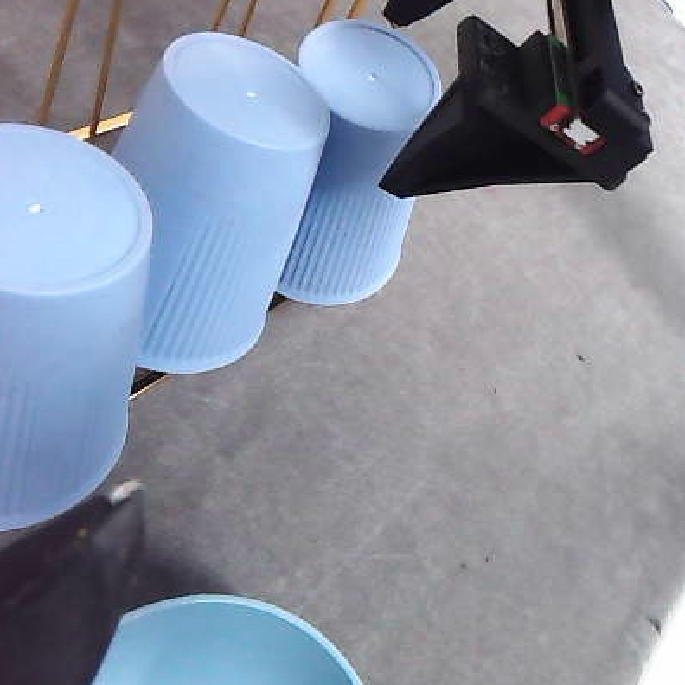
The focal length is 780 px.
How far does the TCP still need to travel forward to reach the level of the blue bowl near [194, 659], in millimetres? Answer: 107 mm
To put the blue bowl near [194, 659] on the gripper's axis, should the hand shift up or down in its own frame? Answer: down
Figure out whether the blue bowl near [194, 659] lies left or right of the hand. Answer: left
